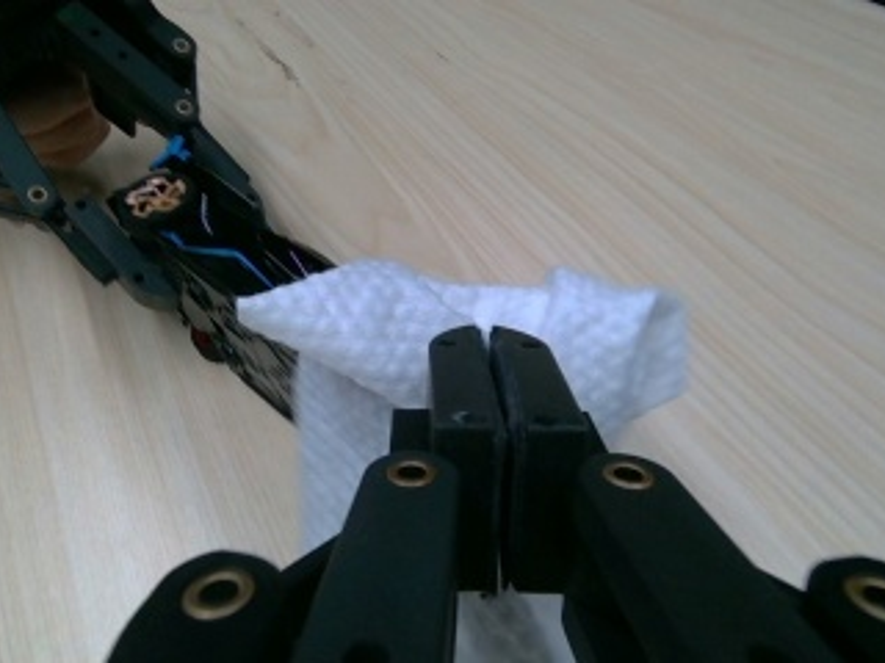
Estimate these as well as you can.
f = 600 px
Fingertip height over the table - 7 cm
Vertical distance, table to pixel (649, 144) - 0 cm
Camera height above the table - 17 cm
